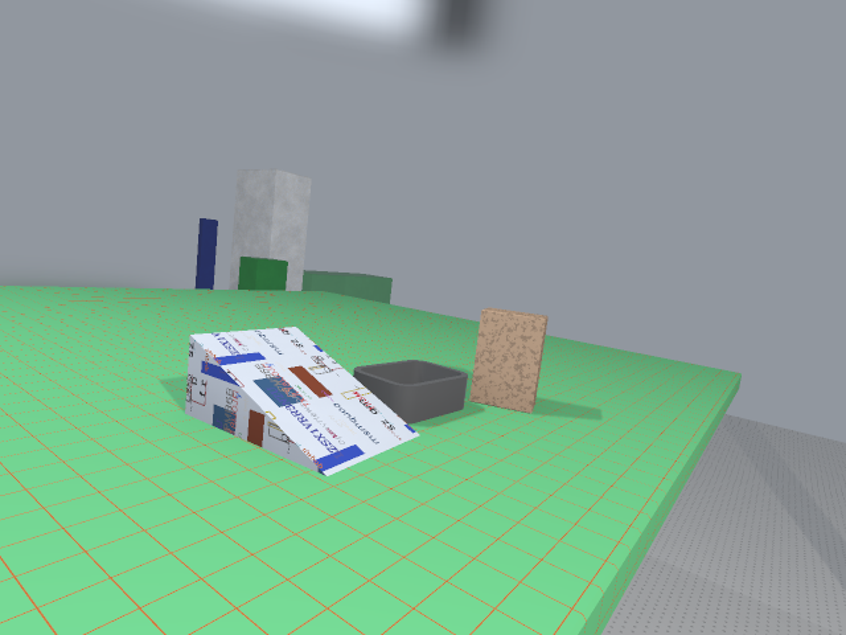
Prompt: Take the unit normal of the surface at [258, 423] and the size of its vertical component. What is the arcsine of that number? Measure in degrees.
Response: 0°

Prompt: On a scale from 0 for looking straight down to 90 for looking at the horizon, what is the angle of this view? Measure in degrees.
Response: 83°

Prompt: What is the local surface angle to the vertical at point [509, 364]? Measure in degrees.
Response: 0°

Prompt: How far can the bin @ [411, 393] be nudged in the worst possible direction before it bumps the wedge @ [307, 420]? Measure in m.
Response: 0.005 metres

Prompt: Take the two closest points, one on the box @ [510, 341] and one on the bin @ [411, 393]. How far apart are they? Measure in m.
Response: 0.017 metres

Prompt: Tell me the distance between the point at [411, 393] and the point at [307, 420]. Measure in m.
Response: 0.097 metres

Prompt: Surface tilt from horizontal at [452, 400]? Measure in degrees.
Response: 90°

